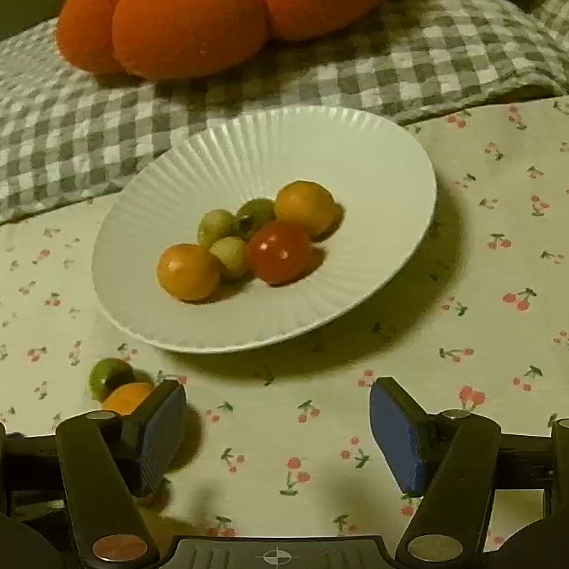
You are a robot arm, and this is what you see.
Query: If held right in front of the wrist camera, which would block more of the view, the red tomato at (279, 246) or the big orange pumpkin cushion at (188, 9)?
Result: the big orange pumpkin cushion
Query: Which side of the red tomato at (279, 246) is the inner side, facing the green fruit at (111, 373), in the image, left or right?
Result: left
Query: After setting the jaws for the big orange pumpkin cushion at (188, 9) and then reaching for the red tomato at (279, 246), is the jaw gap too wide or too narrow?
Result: too wide
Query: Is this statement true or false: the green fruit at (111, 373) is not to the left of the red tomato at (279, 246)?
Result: false
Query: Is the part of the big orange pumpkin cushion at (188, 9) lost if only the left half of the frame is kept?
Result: no
